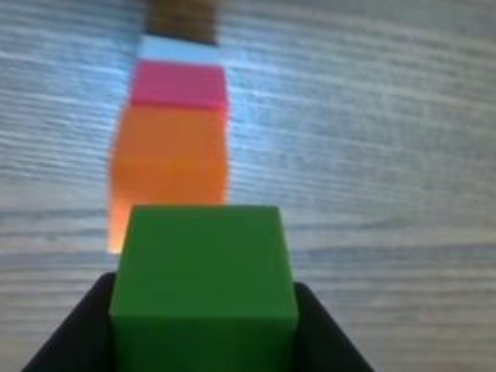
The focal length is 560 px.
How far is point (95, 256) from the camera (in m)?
0.23
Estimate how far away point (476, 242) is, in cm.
23.0
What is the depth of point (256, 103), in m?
0.20
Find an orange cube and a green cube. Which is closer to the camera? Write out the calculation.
Orange cube: at (171, 161), depth ≈ 12.7 cm
Green cube: at (205, 303), depth ≈ 7.8 cm
Compare the depths: 7.8 < 12.7
Closer: green cube
